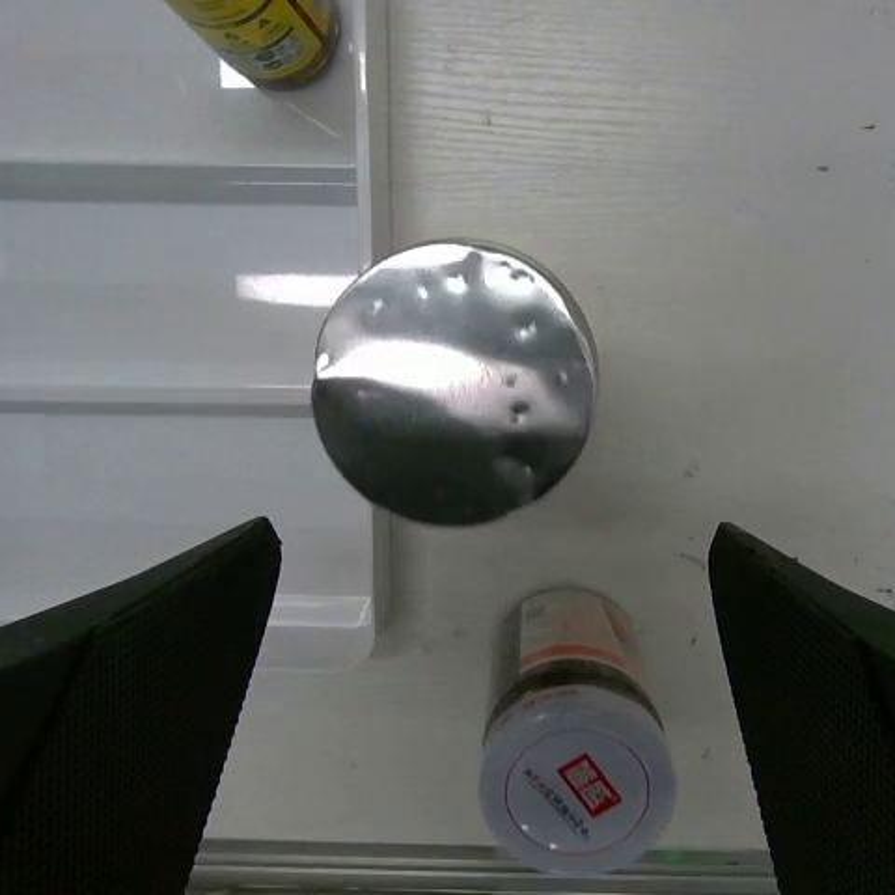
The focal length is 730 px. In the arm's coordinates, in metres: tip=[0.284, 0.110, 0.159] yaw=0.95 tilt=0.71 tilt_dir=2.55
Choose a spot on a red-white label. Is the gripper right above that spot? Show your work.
Red-white label: pixel (582, 772)
Going straight down, the gripper lands at: (492, 537)
Error right in the image ≈ 0.024 m
Error up in the image ≈ -0.091 m
Image right, in the arm's axes = (cos(yaw), sin(yaw)) = (cos(0.95), sin(0.95)) = (0.582, 0.813)
Image up, in the arm's axes = (-sin(yaw), cos(yaw)) = (-0.813, 0.582)
Move = error right * image right + error up * image up = 0.024 * (0.582, 0.813) + (-0.091) * (-0.813, 0.582) = (0.088, -0.033) m
New position = tip + move = (0.284, 0.110) + (0.088, -0.033) = (0.372, 0.077) m
Distance to move = sqrt(0.088^2 + (-0.033)^2) = 0.094 m
Lined up (within 0.02 m)? 0.094 >= 0.02, so no
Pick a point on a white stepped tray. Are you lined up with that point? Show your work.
White stepped tray: pixel (151, 224)
Going straight down, the gripper lands at: (492, 537)
Error right in the image ≈ -0.138 m
Error up in the image ≈ 0.080 m
Image right, in the arm's axes = (cos(yaw), sin(yaw)) = (cos(0.95), sin(0.95)) = (0.582, 0.813)
Image up, in the arm's axes = (-sin(yaw), cos(yaw)) = (-0.813, 0.582)
Move = error right * image right + error up * image up = -0.138 * (0.582, 0.813) + 0.080 * (-0.813, 0.582) = (-0.145, -0.066) m
New position = tip + move = (0.284, 0.110) + (-0.145, -0.066) = (0.139, 0.044) m
Distance to move = sqrt((-0.145)^2 + (-0.066)^2) = 0.159 m
Lined up (within 0.02 m)? 0.159 >= 0.02, so no
